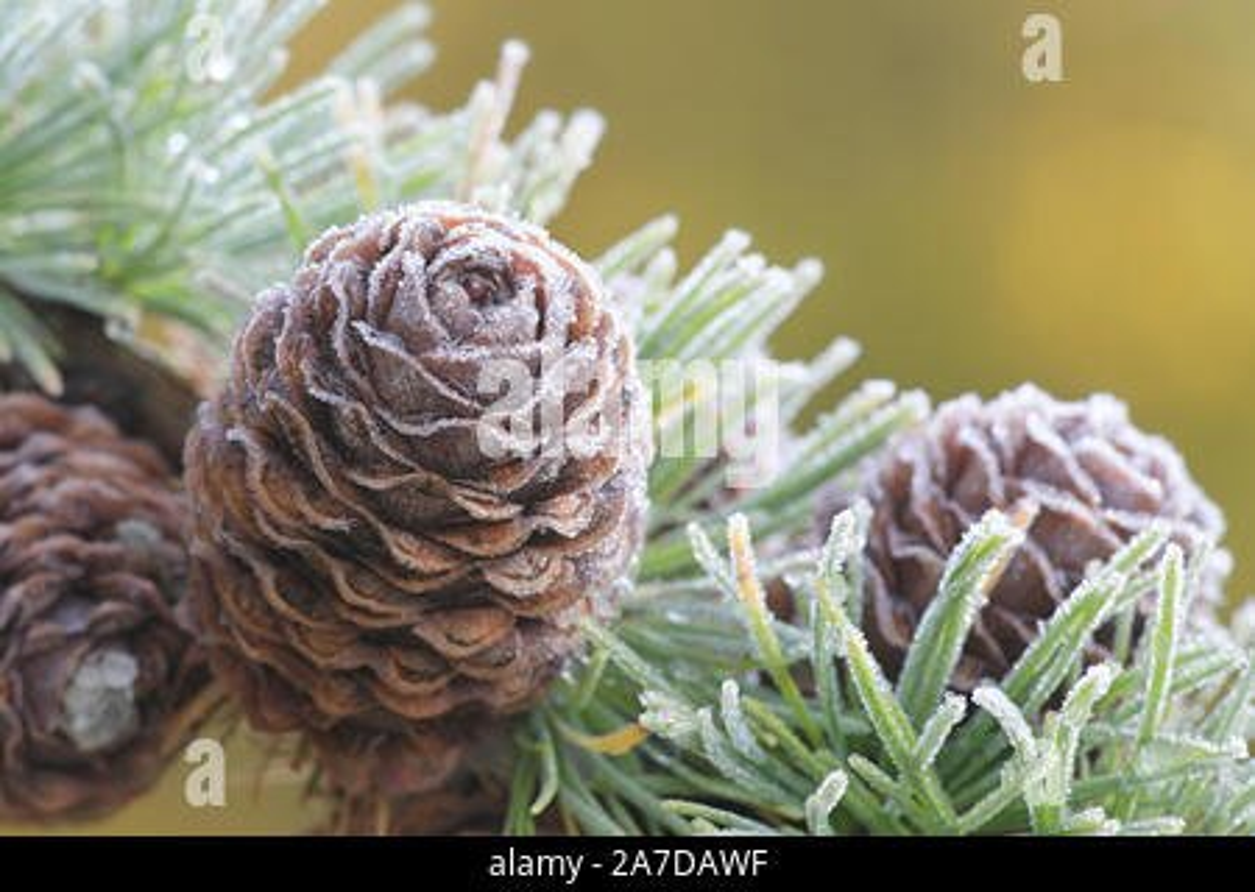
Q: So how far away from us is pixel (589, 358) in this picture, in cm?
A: 11.0
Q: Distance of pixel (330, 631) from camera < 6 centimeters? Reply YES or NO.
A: NO
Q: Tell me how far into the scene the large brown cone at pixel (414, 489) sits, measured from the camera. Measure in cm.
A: 11.0
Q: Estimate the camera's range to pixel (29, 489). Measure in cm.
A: 12.7
